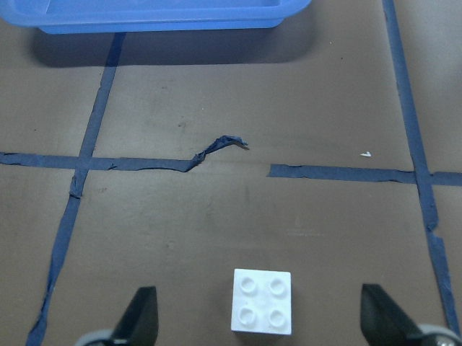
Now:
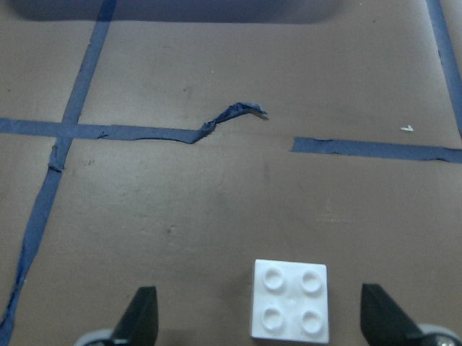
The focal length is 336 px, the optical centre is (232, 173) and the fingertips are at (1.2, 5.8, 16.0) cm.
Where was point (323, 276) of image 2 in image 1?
[288, 282]
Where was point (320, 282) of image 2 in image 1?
[284, 286]
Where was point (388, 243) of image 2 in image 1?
[345, 252]
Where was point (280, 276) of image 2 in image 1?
[253, 282]
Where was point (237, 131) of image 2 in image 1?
[223, 160]
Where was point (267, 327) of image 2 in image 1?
[243, 322]
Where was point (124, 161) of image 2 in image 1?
[130, 188]
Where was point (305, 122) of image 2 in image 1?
[280, 151]
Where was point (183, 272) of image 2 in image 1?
[179, 280]
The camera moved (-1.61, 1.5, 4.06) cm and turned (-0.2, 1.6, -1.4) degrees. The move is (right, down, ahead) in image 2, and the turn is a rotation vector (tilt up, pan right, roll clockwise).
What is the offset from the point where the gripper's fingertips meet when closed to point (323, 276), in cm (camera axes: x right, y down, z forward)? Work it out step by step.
Same point in image 1: (288, 282)
Lens distortion: small
Without the rotation = (288, 282) rotated by (0.2, -1.6, 1.4) degrees = (276, 281)
Disparity in x = 276 - 323 = -47 px
Pixels from centre = 276 - 232 = 44 px
Depth = (focal length * move right - pixels from centre * move ahead) / disparity = (336 * (-1.61) - 44 * 4.06) / (-47) = (-540.96 - 178.64) / (-47) = -719.6 / (-47) = 15.3 cm
Right of the camera = (x - centre x) * depth / focal length = (323 - 232) * 15.3 / 336 = 4.1 cm
Down from the camera = (y - centre y) * depth / focal length = (276 - 173) * 15.3 / 336 = 4.7 cm
From the fingertips = (right, down, depth) - fingertips = (4.1, 4.7, 15.3) - (1.2, 5.8, 16.0) = (2.9, -1.1, -0.7) cm
Between the fingers? maybe
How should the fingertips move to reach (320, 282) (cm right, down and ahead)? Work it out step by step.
Same point in image 1: (284, 286)
Lens distortion: small
Without the rotation = (284, 286) rotated by (0.2, -1.6, 1.4) degrees = (272, 285)
Disparity in x = 272 - 320 = -48 px
Pixels from centre = 272 - 232 = 40 px
Depth = (focal length * move right - pixels from centre * move ahead) / disparity = (336 * (-1.61) - 40 * 4.06) / (-48) = (-540.96 - 162.4) / (-48) = -703.36 / (-48) = 14.7 cm
Right of the camera = (x - centre x) * depth / focal length = (320 - 232) * 14.7 / 336 = 3.8 cm
Down from the camera = (y - centre y) * depth / focal length = (282 - 173) * 14.7 / 336 = 4.8 cm
From the fingertips = (right, down, depth) - fingertips = (3.8, 4.8, 14.7) - (1.2, 5.8, 16.0) = (2.6, -1.0, -1.3) cm
Between the fingers? maybe
